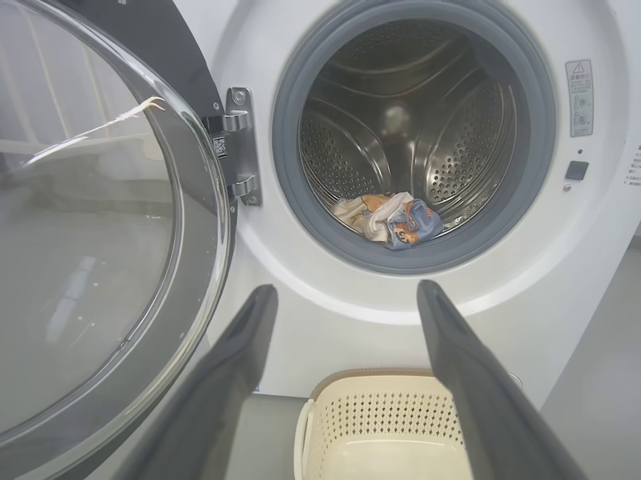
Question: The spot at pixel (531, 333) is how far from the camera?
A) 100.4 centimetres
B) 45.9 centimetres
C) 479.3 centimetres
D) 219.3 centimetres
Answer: B) 45.9 centimetres

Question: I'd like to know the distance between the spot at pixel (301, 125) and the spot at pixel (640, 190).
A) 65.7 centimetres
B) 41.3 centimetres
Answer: B) 41.3 centimetres

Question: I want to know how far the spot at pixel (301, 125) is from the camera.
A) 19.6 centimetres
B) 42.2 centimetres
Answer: B) 42.2 centimetres

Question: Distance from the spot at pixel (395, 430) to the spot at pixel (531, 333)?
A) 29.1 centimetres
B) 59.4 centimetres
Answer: A) 29.1 centimetres

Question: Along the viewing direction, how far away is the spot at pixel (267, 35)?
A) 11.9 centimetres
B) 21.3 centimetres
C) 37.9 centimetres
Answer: C) 37.9 centimetres

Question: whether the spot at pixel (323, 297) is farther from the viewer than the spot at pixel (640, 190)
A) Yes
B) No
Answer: A) Yes

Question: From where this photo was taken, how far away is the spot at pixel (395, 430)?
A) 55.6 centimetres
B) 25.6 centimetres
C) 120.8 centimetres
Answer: A) 55.6 centimetres

